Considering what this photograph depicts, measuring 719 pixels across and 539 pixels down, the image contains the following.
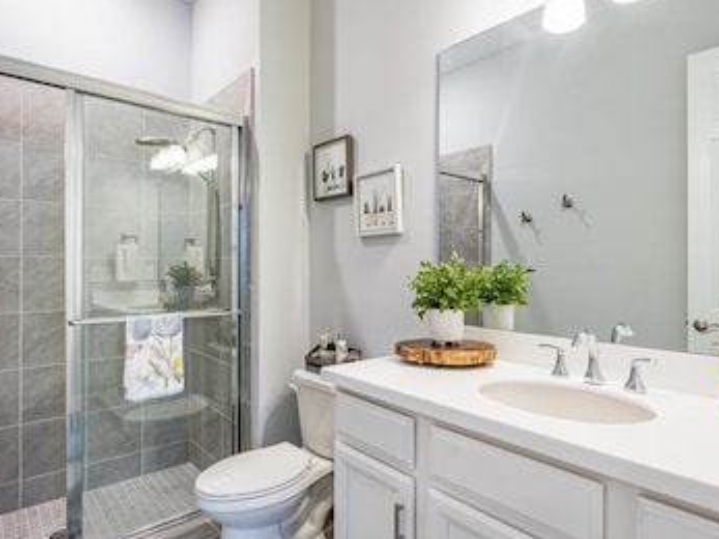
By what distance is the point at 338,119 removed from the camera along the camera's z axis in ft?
7.17

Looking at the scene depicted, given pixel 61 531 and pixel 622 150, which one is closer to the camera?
pixel 622 150

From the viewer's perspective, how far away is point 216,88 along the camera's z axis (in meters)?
2.59

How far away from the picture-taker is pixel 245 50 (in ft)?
7.61

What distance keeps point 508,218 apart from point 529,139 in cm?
26

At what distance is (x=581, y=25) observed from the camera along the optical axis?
135cm

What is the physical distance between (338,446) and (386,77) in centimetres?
145

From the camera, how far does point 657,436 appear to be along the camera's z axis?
2.73 ft

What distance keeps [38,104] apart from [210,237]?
107 cm

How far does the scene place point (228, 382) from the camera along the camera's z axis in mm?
2338

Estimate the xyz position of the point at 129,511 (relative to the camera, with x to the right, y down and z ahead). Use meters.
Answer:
(-1.03, 1.08, 2.11)

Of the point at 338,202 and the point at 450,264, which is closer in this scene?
the point at 450,264

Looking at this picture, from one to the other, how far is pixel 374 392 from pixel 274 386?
1.15m

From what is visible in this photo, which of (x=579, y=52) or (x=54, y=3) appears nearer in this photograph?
(x=579, y=52)

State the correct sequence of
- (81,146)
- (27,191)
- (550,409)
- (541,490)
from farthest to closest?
1. (27,191)
2. (81,146)
3. (550,409)
4. (541,490)

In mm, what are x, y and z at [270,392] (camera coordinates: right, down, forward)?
(-420, 586, 2231)

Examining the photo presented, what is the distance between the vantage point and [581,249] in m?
1.36

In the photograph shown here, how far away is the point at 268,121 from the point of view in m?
2.24

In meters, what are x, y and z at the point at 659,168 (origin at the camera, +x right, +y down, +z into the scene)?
(0.79, -0.26, 1.21)

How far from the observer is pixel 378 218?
195cm

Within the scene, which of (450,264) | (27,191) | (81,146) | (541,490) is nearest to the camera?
(541,490)

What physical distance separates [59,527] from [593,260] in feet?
8.18

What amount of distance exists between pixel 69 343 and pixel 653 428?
2.00m
